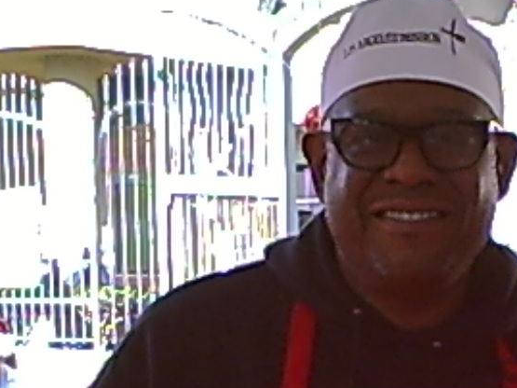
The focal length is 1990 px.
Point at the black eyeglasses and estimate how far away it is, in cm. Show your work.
Position in the image: (393, 138)
Edge pixels: (330, 138), (486, 144)
Apparent span = √((486 - 330)² + (144 - 138)²) = 156 px
Physical span ≈ 14.9 cm
Depth = focal length · physical span / apparent span = 1990 · 14.9 / 156 = 190.1 cm
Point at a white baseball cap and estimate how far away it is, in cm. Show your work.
Position in the image: (413, 48)
Edge pixels: (333, 46), (498, 55)
Apparent span = √((498 - 333)² + (55 - 46)²) = 165 px
Physical span ≈ 15.9 cm
Depth = focal length · physical span / apparent span = 1990 · 15.9 / 165 = 191.8 cm
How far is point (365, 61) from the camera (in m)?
1.907
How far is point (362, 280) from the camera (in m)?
1.923
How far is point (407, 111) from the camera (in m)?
1.901
